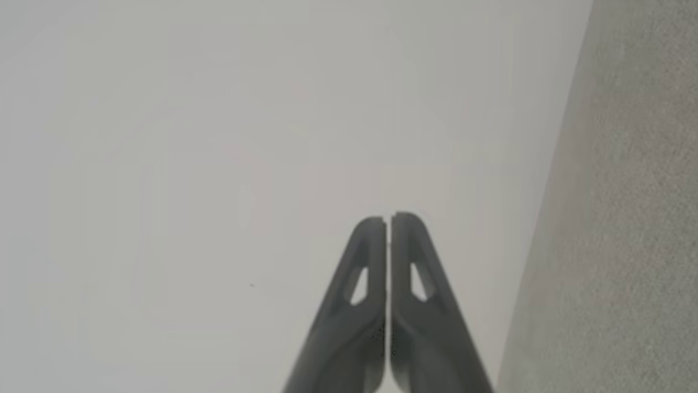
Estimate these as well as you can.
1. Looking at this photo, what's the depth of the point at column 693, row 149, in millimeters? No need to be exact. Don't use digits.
Two hundred twenty-eight millimetres.
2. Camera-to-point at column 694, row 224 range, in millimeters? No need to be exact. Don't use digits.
Two hundred thirty millimetres.
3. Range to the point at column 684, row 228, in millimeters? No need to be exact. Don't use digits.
Two hundred thirty-seven millimetres.
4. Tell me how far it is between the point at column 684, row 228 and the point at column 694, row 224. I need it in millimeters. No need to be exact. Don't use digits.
Eight millimetres.
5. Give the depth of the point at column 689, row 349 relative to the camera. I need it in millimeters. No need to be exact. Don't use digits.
Two hundred thirty-six millimetres.
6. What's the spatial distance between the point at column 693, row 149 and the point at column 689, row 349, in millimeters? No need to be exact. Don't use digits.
Eighty-eight millimetres.
